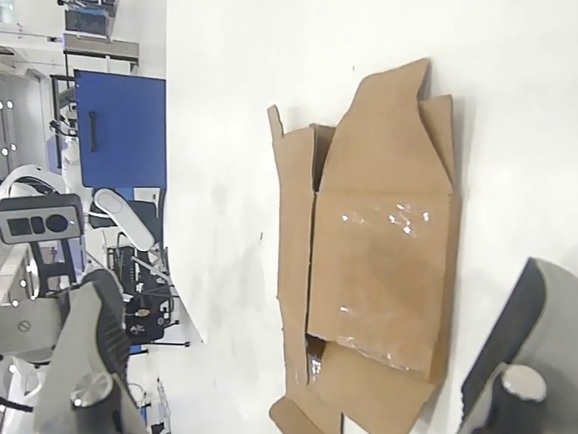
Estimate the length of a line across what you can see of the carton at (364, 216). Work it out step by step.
Real size ≈ 17.3 cm
Endpoints: (363, 79), (366, 429)
Size in the image = √((366 − 363)² + (429 − 79)²) = 350 px
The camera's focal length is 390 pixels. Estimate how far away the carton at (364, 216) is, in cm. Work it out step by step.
Depth = focal length × real size ÷ size in the image = 390 × 17.3 ÷ 350 = 19.3 cm
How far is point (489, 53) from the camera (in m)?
0.14
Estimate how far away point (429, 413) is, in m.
0.17
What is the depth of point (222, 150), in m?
0.42
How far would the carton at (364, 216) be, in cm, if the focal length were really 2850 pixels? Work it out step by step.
Depth = focal length × real size ÷ size in the image = 2850 × 17.3 ÷ 350 = 140.9 cm
